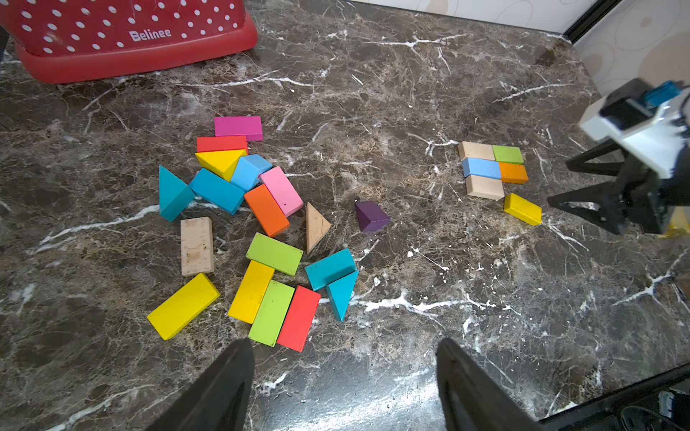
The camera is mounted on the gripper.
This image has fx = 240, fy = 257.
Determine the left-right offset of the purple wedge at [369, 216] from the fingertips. About 3.6 cm to the right, I think.
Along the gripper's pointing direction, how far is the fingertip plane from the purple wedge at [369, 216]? 21.3 cm from the fingertips.
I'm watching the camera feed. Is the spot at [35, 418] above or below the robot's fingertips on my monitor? The spot at [35, 418] appears below the robot's fingertips in the photo.
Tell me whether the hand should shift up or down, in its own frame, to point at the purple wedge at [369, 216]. Go down.
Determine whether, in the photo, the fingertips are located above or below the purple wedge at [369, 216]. In the photo, the fingertips are below the purple wedge at [369, 216].
